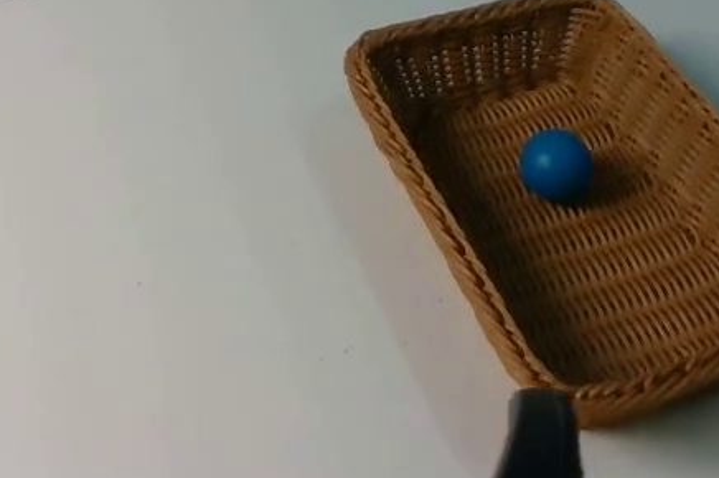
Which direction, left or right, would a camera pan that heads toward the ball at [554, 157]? right
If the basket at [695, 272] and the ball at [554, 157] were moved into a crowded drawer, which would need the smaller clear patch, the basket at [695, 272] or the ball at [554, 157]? the ball
